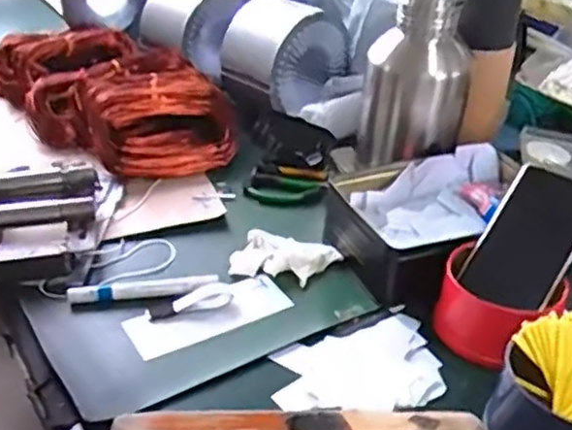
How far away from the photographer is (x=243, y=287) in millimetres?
673

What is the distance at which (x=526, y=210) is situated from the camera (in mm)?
758

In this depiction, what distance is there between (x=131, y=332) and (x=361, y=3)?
0.556 m

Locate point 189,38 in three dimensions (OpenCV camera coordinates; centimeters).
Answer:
(-14.2, -25.9, 101.9)

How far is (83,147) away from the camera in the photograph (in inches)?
35.02

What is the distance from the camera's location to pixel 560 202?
746 mm

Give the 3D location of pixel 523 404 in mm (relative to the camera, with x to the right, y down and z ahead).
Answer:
(177, 142, 518)

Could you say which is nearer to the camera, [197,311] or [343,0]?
[197,311]

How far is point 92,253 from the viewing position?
0.701 m

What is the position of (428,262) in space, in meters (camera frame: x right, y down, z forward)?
(0.131, 0.044, 0.639)

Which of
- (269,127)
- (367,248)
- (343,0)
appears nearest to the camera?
(367,248)

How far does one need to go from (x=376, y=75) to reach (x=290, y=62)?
6.25 inches

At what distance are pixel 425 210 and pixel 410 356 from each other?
0.603 feet

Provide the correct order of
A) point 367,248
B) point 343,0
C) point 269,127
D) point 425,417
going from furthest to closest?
point 343,0 → point 269,127 → point 367,248 → point 425,417

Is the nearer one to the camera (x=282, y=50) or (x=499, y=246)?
(x=499, y=246)

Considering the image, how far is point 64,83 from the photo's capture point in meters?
0.964

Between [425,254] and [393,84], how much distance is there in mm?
254

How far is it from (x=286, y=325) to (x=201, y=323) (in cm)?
7.9

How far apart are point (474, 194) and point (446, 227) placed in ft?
0.227

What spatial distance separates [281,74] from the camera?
3.056 ft

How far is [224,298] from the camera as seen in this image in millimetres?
654

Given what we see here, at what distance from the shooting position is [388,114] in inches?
32.81

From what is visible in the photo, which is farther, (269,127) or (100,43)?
(100,43)
